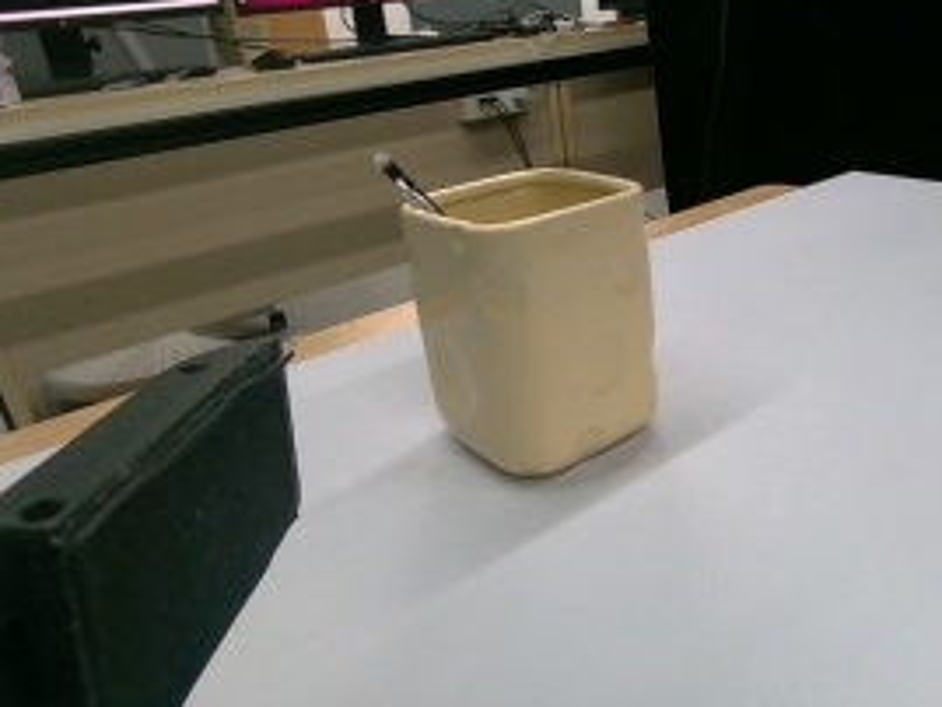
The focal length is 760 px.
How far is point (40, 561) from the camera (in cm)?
5.5
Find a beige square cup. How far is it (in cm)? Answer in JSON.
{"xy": [530, 264], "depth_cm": 27.5}
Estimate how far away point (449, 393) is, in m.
0.324
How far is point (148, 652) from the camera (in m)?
0.063
